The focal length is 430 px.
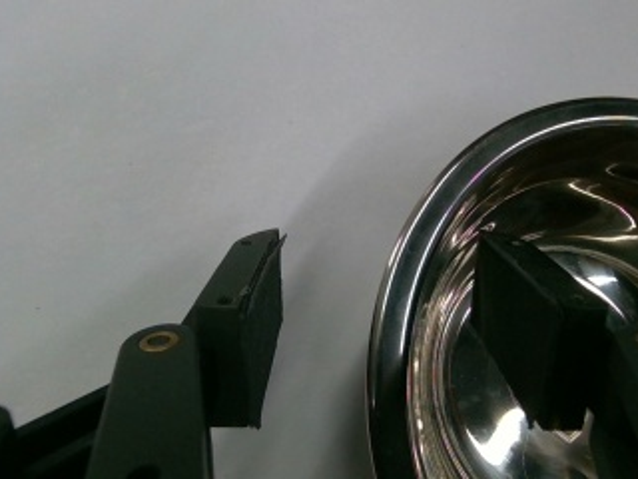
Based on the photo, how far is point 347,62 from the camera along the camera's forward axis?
153 millimetres

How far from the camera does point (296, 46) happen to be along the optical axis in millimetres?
153

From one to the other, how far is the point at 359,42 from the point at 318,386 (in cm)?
11.9

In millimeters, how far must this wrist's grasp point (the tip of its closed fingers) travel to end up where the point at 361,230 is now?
27

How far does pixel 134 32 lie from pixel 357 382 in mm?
135

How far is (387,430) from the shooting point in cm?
7.4

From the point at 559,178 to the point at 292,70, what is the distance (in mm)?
93

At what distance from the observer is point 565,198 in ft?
0.375

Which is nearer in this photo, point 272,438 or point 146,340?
point 146,340

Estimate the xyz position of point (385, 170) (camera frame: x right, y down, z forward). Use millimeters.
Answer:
(22, -23, 144)

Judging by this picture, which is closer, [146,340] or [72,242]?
[146,340]

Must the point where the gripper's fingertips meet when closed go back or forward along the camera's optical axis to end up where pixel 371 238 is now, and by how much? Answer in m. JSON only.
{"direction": "forward", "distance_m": 0.025}

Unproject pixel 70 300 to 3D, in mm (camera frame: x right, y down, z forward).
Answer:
(-70, 17, 125)

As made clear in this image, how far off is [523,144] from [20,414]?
141mm

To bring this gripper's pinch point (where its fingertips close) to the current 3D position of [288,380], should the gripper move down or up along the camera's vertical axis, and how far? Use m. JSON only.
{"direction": "down", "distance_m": 0.033}

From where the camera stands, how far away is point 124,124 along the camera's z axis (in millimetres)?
139

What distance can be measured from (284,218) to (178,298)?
0.039m

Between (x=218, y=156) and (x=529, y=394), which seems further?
(x=218, y=156)

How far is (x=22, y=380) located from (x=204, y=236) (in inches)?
2.37

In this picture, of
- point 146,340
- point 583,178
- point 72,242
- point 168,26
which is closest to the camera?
point 146,340

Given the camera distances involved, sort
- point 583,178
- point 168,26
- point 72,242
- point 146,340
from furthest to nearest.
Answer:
point 168,26 → point 72,242 → point 583,178 → point 146,340

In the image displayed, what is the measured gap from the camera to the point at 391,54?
0.156m

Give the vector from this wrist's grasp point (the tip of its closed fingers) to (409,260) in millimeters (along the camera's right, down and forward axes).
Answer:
(2, -4, -31)

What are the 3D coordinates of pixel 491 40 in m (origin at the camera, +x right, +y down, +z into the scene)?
(0.066, -0.076, 0.162)

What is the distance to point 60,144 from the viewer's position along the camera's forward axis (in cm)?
13.6

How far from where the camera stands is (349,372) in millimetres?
127

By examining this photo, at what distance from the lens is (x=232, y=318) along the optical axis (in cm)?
7.1
